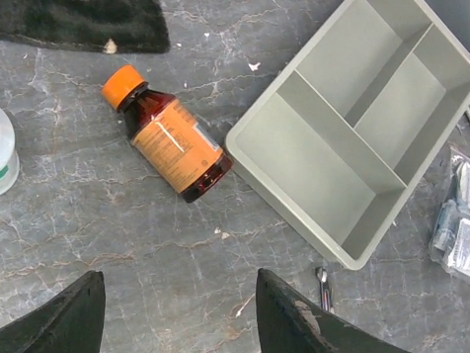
<question>Check whether the orange-capped bottle measures more than 7cm from side to side. Yes or no?</question>
<answer>no</answer>
